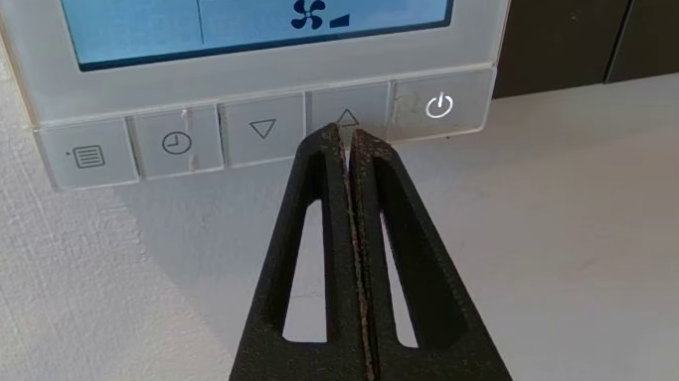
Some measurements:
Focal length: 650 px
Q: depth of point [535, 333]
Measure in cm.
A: 21.0 cm.
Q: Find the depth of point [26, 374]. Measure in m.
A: 0.170 m.
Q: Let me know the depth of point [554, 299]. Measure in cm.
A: 20.1 cm.
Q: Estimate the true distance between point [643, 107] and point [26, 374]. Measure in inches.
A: 6.8 in.
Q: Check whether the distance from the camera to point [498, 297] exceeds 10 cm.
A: Yes.
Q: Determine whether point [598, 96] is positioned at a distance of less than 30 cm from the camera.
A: Yes.
